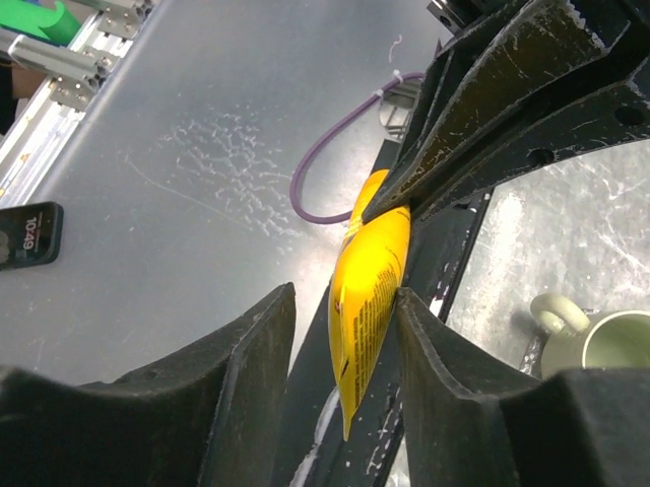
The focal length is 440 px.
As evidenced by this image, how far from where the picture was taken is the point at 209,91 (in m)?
0.566

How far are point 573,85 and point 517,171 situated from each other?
0.117 feet

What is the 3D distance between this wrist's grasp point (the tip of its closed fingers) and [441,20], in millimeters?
125

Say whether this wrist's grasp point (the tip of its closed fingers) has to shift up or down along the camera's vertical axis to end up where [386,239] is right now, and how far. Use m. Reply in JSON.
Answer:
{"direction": "up", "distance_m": 0.019}

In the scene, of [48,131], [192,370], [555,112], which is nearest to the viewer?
[192,370]

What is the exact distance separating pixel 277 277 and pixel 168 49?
35.7 centimetres

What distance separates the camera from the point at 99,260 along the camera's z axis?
0.520m

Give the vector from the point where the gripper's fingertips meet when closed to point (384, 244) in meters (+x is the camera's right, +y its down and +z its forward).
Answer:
(0.014, -0.018, 0.001)

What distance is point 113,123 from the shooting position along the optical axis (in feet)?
1.895

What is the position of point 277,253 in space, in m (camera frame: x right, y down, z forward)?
(-0.050, 0.010, 0.485)

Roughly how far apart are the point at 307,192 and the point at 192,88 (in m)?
0.216

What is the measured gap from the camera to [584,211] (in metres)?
0.445

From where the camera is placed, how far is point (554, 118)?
0.420 ft

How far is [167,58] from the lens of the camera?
1.952 feet

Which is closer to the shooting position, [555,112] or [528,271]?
[555,112]

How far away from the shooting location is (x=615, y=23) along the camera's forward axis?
0.331ft

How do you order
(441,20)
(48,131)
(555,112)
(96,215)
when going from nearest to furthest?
(555,112) < (441,20) < (96,215) < (48,131)

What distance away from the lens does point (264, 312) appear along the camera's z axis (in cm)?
11.6

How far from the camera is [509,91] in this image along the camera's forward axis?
0.129 meters

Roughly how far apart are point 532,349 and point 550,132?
0.339 metres

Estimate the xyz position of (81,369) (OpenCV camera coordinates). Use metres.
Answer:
(-0.256, 0.134, 0.484)

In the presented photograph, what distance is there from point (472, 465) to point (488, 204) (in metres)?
0.444

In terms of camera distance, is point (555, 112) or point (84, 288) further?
point (84, 288)

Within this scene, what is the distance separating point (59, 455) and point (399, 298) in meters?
0.100

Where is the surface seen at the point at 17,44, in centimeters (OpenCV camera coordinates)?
(-40.7, -26.5, 61.3)

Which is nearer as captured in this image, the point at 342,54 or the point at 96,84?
the point at 342,54

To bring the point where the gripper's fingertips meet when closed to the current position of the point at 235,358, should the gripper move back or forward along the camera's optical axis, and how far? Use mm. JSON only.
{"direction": "back", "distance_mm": 62}
